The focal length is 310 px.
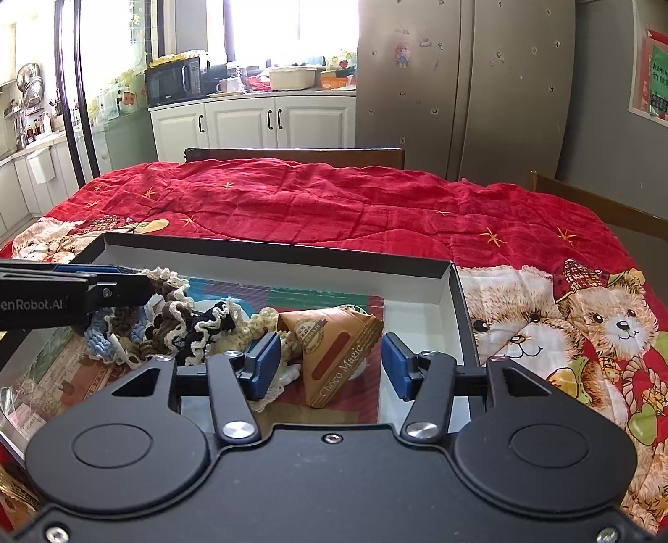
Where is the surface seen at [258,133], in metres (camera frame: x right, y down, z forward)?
(-0.423, -0.769, 1.602)

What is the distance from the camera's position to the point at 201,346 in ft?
0.466

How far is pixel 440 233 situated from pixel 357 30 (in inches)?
41.56

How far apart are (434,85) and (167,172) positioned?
1021mm

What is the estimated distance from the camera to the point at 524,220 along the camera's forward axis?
35.0 centimetres

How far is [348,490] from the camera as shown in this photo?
42mm

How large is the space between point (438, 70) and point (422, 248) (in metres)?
1.042

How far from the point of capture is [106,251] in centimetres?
25.2

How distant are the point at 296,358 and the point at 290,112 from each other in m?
1.620

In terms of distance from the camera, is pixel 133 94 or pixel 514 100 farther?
pixel 133 94

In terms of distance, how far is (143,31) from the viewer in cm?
136.8

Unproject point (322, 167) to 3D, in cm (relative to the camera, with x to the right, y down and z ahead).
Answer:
(-1.7, -15.4, 44.6)

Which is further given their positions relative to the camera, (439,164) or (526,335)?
(439,164)

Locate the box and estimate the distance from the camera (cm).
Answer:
(275, 255), 23.1 cm

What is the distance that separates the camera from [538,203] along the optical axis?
1.251ft

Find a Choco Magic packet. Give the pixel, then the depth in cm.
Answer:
[338, 356], 15.3 cm

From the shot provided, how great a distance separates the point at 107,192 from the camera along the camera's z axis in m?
0.429

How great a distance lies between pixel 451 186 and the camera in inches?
16.46

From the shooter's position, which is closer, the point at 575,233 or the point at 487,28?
the point at 575,233
